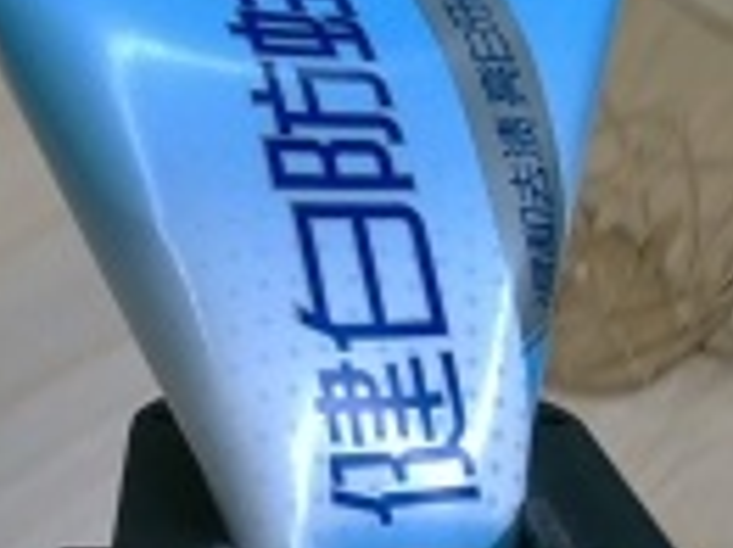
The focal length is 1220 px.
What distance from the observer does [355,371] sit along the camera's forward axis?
0.08 metres

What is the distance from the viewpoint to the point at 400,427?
83 millimetres

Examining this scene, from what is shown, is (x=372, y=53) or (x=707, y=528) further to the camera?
(x=707, y=528)

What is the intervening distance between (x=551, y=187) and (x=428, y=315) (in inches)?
0.55

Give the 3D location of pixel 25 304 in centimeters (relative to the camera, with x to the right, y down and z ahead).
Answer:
(-7.6, 0.7, 26.4)

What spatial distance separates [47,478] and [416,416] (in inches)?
6.67

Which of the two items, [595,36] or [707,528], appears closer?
[595,36]

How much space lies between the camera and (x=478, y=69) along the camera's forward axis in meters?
0.09

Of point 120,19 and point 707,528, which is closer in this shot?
point 120,19

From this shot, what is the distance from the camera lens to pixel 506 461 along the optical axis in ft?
0.28

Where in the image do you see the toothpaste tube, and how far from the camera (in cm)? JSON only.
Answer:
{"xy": [327, 237], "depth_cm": 8.5}

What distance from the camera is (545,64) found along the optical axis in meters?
0.09

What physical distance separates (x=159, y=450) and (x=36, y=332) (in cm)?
17.7

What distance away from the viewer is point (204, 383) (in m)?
0.08

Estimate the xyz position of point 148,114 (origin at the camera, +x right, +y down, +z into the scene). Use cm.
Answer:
(-1.5, -1.1, 8.5)

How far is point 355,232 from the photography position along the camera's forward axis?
0.09 metres

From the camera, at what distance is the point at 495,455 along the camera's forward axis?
0.09 meters
